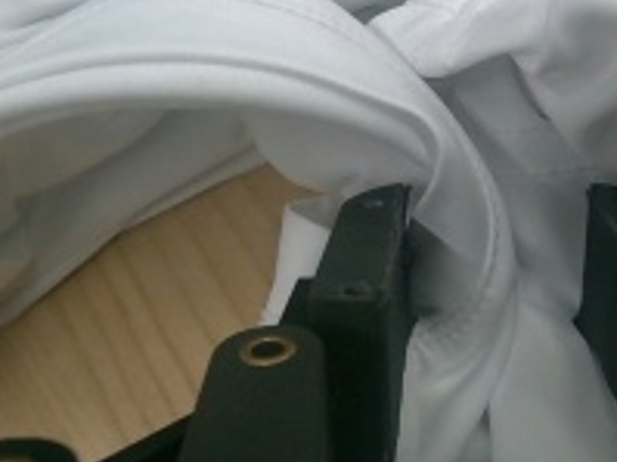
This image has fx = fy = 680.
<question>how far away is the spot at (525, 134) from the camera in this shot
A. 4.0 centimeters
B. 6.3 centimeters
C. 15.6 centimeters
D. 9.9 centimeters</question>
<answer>D. 9.9 centimeters</answer>
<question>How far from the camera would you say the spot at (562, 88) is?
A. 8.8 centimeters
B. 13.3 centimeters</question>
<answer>A. 8.8 centimeters</answer>
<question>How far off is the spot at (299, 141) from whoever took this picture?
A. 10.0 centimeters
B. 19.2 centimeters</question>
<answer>A. 10.0 centimeters</answer>
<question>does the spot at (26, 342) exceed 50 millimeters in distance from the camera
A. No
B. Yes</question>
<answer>B. Yes</answer>
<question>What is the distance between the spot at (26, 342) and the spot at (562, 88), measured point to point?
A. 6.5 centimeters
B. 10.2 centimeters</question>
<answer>B. 10.2 centimeters</answer>
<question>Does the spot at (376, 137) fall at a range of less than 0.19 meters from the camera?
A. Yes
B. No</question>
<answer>A. Yes</answer>
